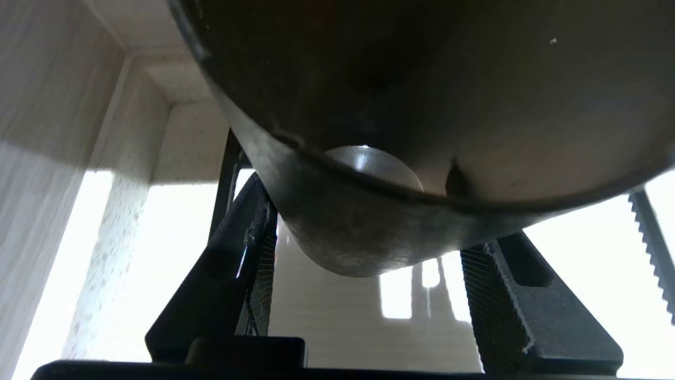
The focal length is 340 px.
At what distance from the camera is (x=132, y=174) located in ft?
0.812

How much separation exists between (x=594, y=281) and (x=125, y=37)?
0.348 meters

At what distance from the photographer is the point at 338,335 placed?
19.3cm

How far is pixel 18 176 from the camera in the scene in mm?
183

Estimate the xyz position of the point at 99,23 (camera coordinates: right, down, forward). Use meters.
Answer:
(-0.169, -0.121, 0.240)

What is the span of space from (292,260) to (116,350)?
128 mm

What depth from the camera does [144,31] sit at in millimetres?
251

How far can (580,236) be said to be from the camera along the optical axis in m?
0.188

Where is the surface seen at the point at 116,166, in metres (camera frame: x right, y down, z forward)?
(-0.152, -0.019, 0.234)

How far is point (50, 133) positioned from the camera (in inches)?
7.94

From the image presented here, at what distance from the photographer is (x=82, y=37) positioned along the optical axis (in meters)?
0.226

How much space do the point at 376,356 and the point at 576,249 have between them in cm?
12.4

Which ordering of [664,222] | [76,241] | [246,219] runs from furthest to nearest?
[76,241] → [664,222] → [246,219]

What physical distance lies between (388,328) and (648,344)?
0.126m

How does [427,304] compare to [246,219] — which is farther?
[427,304]

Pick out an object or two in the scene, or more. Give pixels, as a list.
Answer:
- black cup (422, 106)

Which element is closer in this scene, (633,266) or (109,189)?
(633,266)

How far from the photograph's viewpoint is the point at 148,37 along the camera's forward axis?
0.256 m
